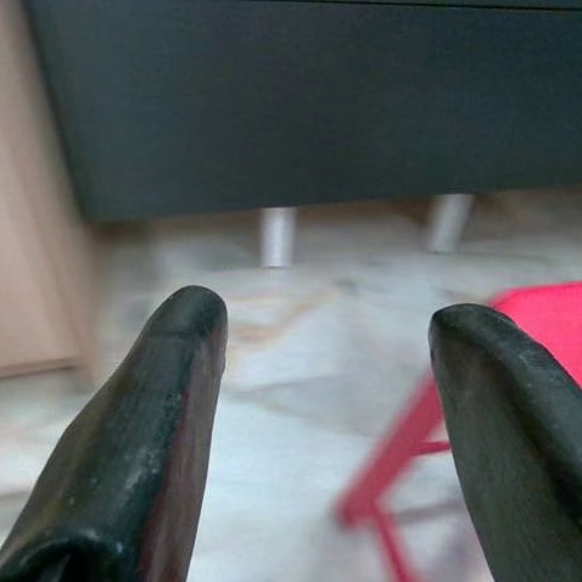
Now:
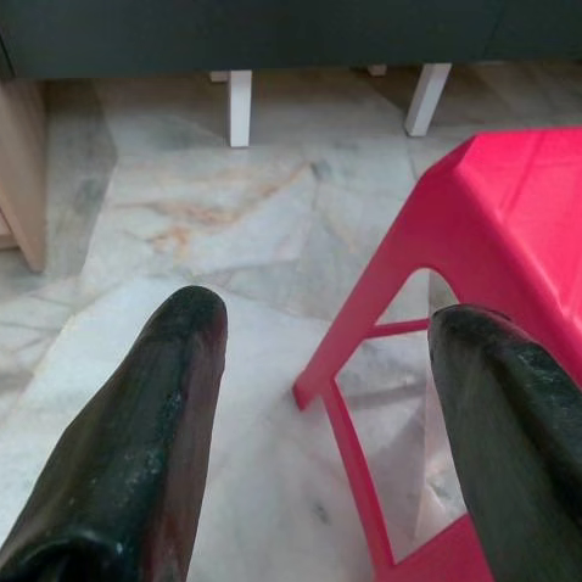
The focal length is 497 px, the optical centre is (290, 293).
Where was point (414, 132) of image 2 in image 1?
[436, 249]
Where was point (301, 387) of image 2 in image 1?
[345, 506]
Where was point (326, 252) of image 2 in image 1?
[361, 367]
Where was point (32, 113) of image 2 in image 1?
[91, 243]
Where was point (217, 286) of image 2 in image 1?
[257, 401]
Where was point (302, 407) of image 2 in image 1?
[347, 527]
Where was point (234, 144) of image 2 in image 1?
[267, 264]
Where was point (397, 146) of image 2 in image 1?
[422, 263]
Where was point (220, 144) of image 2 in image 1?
[257, 264]
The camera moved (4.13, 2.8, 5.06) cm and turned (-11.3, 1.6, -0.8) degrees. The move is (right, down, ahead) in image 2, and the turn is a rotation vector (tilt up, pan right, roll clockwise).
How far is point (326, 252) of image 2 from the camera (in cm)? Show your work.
Match in image 1: (361, 367)
Lens distortion: small
With the camera's turn undone = (361, 367) rotated by (11.3, -1.6, 0.8) degrees = (346, 269)
Parallax in x = 346 − 326 = 20 px
Pixels from centre = 346 − 290 = 56 px
Depth = (focal length × move right − pixels from centre × move ahead) ÷ parallax = (497 × 4.13 − 56 × 5.06) ÷ 20 = (2052.61 − 283.36) ÷ 20 = 1769.25 ÷ 20 = 88.5 cm
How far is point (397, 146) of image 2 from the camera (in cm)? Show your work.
Match in image 1: (422, 263)
Lens distortion: small
With the camera's turn undone = (422, 263) rotated by (11.3, -1.6, 0.8) degrees = (412, 165)
Parallax in y = 165 − 146 = 19 px
Pixels from centre = 165 − 293 = -128 px
Depth = (focal length × move down − pixels from centre × move ahead) ÷ parallax = (497 × 2.8 − (-128) × 5.06) ÷ 19 = (1391.6 − (-647.68)) ÷ 19 = 2039.28 ÷ 19 = 107.3 cm
